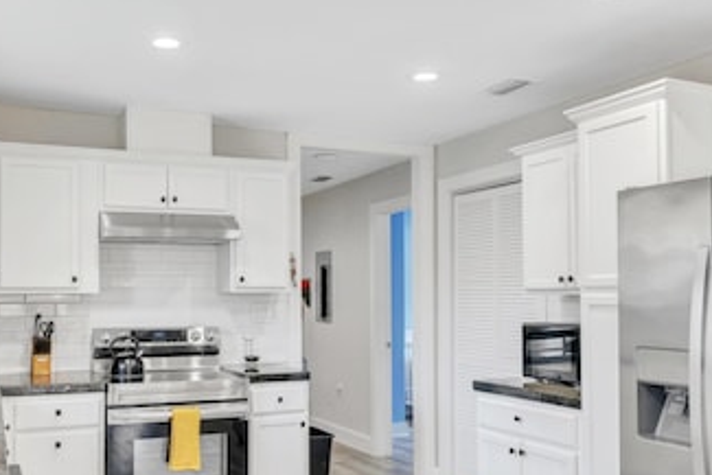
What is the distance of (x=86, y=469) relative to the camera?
3.75m

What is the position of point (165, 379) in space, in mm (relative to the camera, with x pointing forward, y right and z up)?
(4334, -1144, -855)

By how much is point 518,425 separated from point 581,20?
190 centimetres

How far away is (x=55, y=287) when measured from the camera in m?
4.12

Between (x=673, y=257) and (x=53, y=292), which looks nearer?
(x=673, y=257)

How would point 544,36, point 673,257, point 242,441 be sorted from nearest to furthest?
point 673,257, point 544,36, point 242,441

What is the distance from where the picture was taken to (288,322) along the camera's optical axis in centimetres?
496

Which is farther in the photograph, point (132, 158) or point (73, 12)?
point (132, 158)

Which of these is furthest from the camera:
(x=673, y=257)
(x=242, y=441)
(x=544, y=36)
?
(x=242, y=441)

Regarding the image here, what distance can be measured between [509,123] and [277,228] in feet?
5.33

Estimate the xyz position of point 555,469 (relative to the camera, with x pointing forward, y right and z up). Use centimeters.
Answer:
(345, 93, -109)

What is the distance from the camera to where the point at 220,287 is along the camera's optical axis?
189 inches

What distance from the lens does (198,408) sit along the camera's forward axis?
154 inches

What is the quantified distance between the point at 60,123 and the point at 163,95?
0.79 metres

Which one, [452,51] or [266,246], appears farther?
[266,246]

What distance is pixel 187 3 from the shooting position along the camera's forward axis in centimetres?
298

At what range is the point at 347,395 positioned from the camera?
22.8 ft

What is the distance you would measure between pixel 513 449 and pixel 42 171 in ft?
9.73

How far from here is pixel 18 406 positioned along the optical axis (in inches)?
143

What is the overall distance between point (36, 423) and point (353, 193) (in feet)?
13.3

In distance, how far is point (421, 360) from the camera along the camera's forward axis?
5.42 m

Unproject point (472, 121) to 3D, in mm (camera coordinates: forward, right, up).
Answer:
(4906, 736, 733)

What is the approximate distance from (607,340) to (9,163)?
324cm
